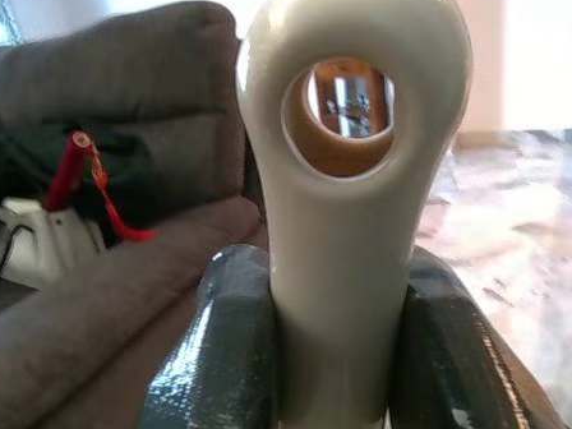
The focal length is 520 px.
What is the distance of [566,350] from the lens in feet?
4.40

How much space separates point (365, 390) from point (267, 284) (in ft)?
0.07

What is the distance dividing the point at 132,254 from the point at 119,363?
19.7 cm

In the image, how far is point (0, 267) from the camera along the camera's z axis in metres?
1.17

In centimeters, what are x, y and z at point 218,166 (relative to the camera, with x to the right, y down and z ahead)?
(-14.2, -10.1, 111.7)

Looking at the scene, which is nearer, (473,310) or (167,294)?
(473,310)

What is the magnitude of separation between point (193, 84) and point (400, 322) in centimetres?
107.0

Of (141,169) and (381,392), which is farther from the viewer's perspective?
(141,169)

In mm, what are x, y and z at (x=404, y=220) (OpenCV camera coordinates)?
(15, 1, 66)

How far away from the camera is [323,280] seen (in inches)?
2.73

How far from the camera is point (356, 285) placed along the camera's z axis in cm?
6.9

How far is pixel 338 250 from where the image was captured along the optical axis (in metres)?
0.07

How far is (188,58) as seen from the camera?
1076mm

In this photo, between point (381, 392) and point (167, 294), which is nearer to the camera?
point (381, 392)

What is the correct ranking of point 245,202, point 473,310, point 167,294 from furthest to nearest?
1. point 245,202
2. point 167,294
3. point 473,310

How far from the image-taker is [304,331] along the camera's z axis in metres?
0.07

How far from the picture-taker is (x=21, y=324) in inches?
34.84

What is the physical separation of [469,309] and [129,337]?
0.90 meters

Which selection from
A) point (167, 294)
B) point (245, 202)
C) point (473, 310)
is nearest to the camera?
point (473, 310)

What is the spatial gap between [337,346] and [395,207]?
0.02 meters

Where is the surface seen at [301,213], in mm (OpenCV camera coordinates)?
(2, 0, 66)

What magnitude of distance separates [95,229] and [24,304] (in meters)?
0.23

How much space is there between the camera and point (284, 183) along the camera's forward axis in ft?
0.22
